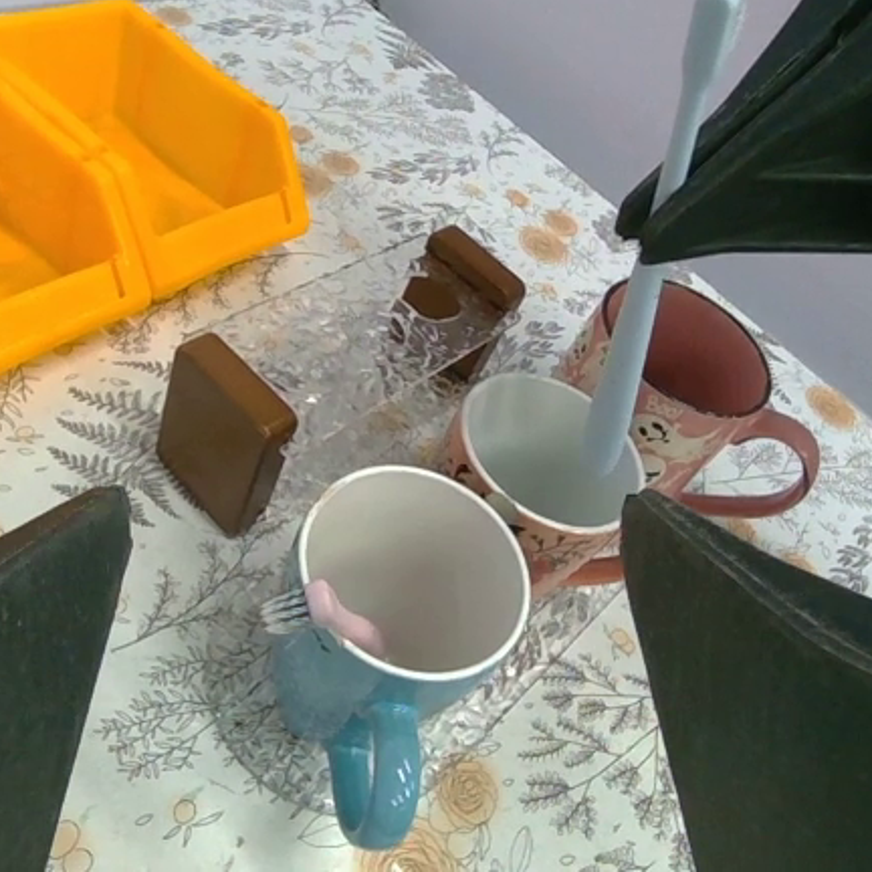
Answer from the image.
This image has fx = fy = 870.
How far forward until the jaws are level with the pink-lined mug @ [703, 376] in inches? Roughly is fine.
8

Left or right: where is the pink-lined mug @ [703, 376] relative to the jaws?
right

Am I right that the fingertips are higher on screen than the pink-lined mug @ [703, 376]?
no

